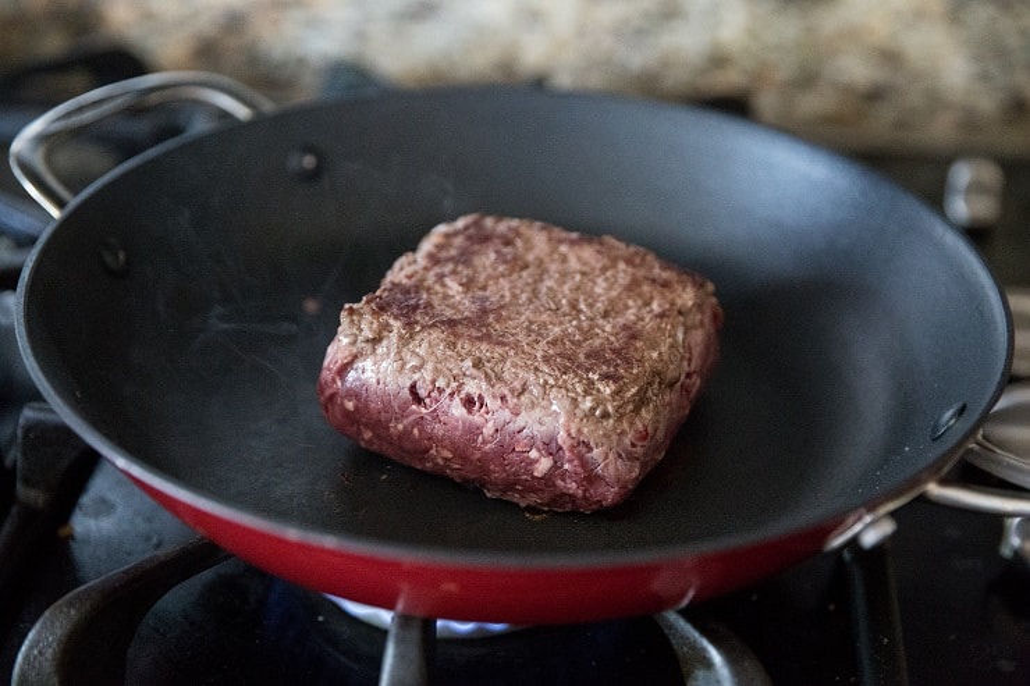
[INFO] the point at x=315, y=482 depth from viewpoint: 46 centimetres
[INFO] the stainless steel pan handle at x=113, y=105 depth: 53 centimetres
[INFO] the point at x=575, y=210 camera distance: 56 centimetres
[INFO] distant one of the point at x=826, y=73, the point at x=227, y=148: The point at x=826, y=73
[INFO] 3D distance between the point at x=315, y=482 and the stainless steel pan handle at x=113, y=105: 16 centimetres
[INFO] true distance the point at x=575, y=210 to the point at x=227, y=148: 12 centimetres
